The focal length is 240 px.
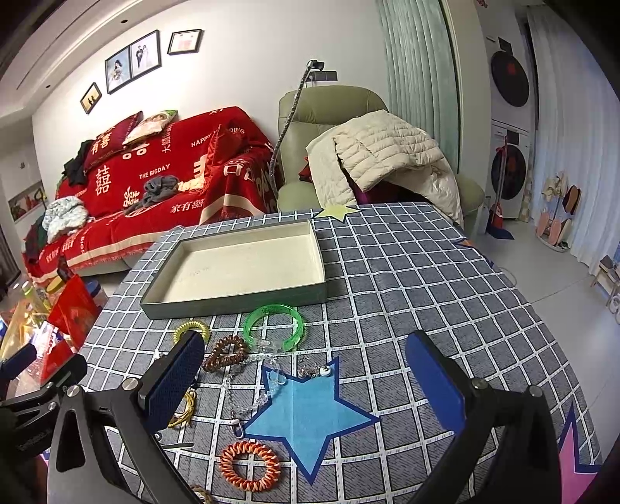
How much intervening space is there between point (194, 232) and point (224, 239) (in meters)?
0.161

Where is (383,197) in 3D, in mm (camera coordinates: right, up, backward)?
(274, 232, -769)

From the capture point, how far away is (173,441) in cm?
16.9

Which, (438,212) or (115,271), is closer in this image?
(438,212)

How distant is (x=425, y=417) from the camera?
173mm

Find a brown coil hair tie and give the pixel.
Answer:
[226,352]

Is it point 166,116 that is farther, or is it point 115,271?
point 166,116

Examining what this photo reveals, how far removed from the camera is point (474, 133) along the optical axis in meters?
0.965

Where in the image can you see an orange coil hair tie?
(250,465)

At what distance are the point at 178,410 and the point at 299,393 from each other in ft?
0.453

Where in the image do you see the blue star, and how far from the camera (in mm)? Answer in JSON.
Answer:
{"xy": [310, 411], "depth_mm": 201}

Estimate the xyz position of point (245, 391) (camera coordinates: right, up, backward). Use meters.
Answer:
(-0.062, -0.136, -0.224)

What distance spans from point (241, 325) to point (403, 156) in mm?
703

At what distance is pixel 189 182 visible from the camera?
141.7 cm

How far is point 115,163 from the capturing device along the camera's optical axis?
1431 mm

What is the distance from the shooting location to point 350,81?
1.459 m

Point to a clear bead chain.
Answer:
(256, 392)

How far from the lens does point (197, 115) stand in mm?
1415

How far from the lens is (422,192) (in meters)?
0.748

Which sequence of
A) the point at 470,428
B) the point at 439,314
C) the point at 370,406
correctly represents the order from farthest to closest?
the point at 439,314, the point at 370,406, the point at 470,428

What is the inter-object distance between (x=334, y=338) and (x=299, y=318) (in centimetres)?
5.2

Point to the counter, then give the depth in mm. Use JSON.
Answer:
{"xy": [426, 272], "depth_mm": 349}
